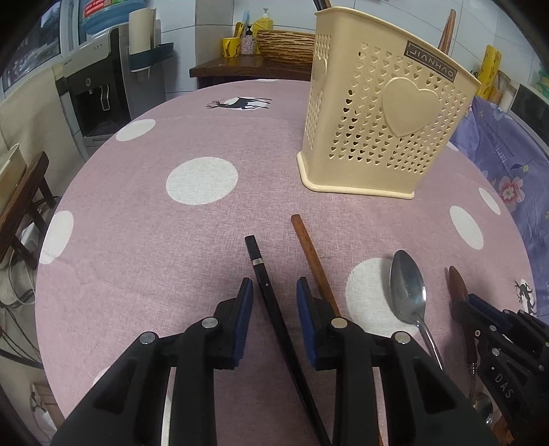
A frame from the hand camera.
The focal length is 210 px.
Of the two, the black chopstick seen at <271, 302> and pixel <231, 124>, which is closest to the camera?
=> The black chopstick seen at <271, 302>
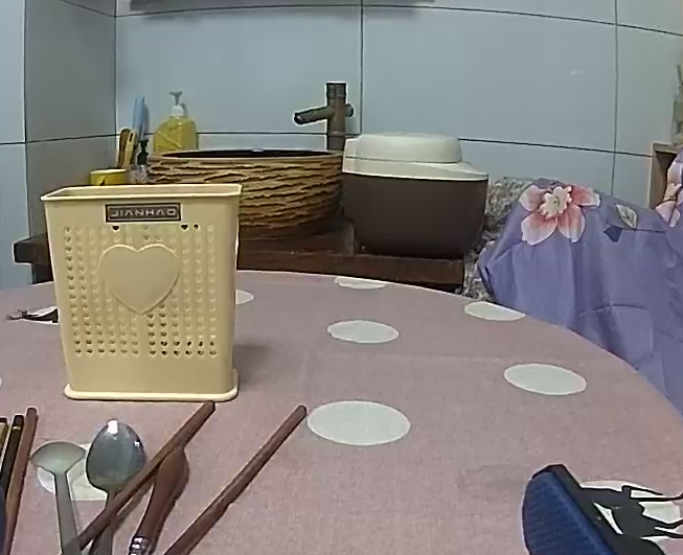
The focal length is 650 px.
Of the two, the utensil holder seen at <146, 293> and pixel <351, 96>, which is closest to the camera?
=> The utensil holder seen at <146, 293>
